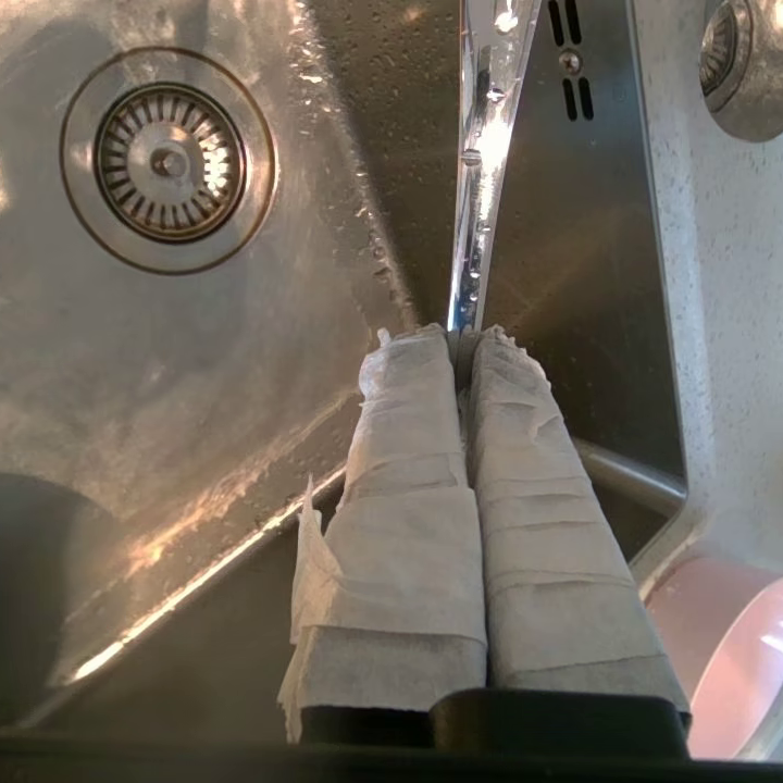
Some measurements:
the drain strainer at <164, 132> grip opening: 115 mm
